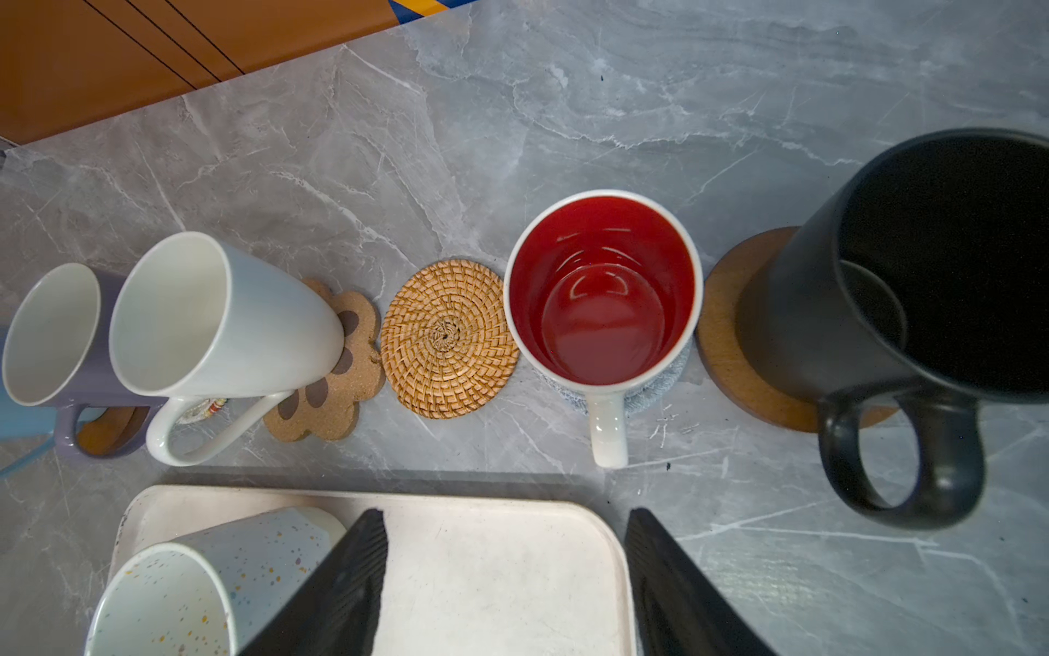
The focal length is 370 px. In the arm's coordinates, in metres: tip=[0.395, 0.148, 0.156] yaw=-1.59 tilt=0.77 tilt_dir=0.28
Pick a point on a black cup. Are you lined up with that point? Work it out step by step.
Black cup: pixel (897, 304)
Spot straight below the gripper: (570, 465)
Gap right in the picture: about 0.172 m
Gap up in the picture: about 0.077 m
Picture right, in the arm's axes = (cos(yaw), sin(yaw)) = (cos(-1.59), sin(-1.59)) = (-0.019, -1.000)
Picture up, in the arm's axes = (-sin(yaw), cos(yaw)) = (1.000, -0.019)
Move = gap right * picture right + gap up * picture up = 0.172 * (-0.019, -1.000) + 0.077 * (1.000, -0.019) = (0.074, -0.173) m
Goal = tip + move = (0.395, 0.148) + (0.074, -0.173) = (0.469, -0.025) m
Distance to move = sqrt(0.074^2 + (-0.173)^2) = 0.188 m
Lined up (within 0.02 m)? 0.188 >= 0.02, so no
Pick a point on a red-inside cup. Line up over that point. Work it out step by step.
Red-inside cup: pixel (602, 294)
Spot straight below the gripper: (570, 465)
Gap right in the picture: about 0.027 m
Gap up in the picture: about 0.097 m
Picture right, in the arm's axes = (cos(yaw), sin(yaw)) = (cos(-1.59), sin(-1.59)) = (-0.019, -1.000)
Picture up, in the arm's axes = (-sin(yaw), cos(yaw)) = (1.000, -0.019)
Move = gap right * picture right + gap up * picture up = 0.027 * (-0.019, -1.000) + 0.097 * (1.000, -0.019) = (0.096, -0.029) m
Goal = tip + move = (0.395, 0.148) + (0.096, -0.029) = (0.491, 0.119) m
Distance to move = sqrt(0.096^2 + (-0.029)^2) = 0.100 m
Lined up before moving (within 0.02 m)? 0.100 >= 0.02, so no
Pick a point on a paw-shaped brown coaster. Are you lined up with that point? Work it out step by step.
Paw-shaped brown coaster: pixel (318, 411)
Spot straight below the gripper: (570, 465)
Gap right in the picture: about -0.183 m
Gap up in the picture: about 0.032 m
Picture right, in the arm's axes = (cos(yaw), sin(yaw)) = (cos(-1.59), sin(-1.59)) = (-0.019, -1.000)
Picture up, in the arm's axes = (-sin(yaw), cos(yaw)) = (1.000, -0.019)
Move = gap right * picture right + gap up * picture up = -0.183 * (-0.019, -1.000) + 0.032 * (1.000, -0.019) = (0.035, 0.182) m
Goal = tip + move = (0.395, 0.148) + (0.035, 0.182) = (0.430, 0.330) m
Distance to move = sqrt(0.035^2 + 0.182^2) = 0.185 m
Lined up (within 0.02 m)? 0.185 >= 0.02, so no
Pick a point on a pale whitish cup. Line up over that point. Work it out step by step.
Pale whitish cup: pixel (194, 595)
Spot straight below the gripper: (570, 465)
Gap right in the picture: about -0.210 m
Gap up in the picture: about -0.065 m
Picture right, in the arm's axes = (cos(yaw), sin(yaw)) = (cos(-1.59), sin(-1.59)) = (-0.019, -1.000)
Picture up, in the arm's axes = (-sin(yaw), cos(yaw)) = (1.000, -0.019)
Move = gap right * picture right + gap up * picture up = -0.210 * (-0.019, -1.000) + (-0.065) * (1.000, -0.019) = (-0.061, 0.211) m
Goal = tip + move = (0.395, 0.148) + (-0.061, 0.211) = (0.334, 0.359) m
Distance to move = sqrt((-0.061)^2 + 0.211^2) = 0.220 m
Lined up before moving (within 0.02 m)? 0.220 >= 0.02, so no
